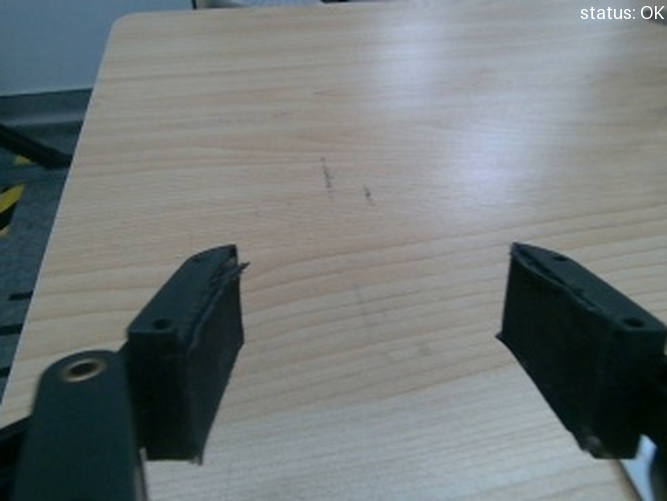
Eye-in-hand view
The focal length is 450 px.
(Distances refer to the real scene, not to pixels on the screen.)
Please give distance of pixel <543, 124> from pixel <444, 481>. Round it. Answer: They're about 26cm apart.
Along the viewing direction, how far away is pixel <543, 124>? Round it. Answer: Maybe 32cm.
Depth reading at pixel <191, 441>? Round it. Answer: Pixel <191, 441> sits about 7cm away.
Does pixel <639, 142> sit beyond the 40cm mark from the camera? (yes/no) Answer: No.
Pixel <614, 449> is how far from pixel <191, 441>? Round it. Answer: I get 7cm.
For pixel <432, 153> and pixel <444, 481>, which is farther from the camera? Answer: I think pixel <432, 153>.
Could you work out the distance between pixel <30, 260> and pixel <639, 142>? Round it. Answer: About 120cm, straight-line.
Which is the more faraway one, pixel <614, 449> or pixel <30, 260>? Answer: Pixel <30, 260> is the more distant one.
